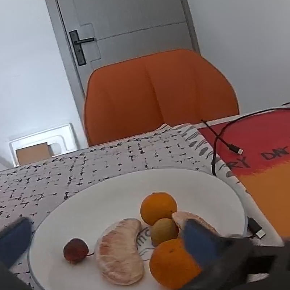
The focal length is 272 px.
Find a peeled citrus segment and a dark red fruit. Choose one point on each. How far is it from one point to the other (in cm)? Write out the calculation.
Peeled citrus segment: pixel (121, 258), depth: about 22.9 cm
Dark red fruit: pixel (75, 250), depth: about 24.9 cm
Difference in the image plane: about 4.4 cm
Depth difference = 24.9 - 22.9 = 2.0 cm
Straight-line distance = sqrt(difference in the image plane^2 + depth difference^2) = sqrt(4.4^2 + 2.0^2) = 4.8 cm
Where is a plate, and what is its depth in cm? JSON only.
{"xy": [214, 185], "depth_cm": 26.3}
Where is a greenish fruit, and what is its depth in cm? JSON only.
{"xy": [165, 230], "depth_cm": 23.9}
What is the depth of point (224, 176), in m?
0.319
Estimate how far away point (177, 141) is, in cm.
47.6
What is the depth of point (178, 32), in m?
1.596
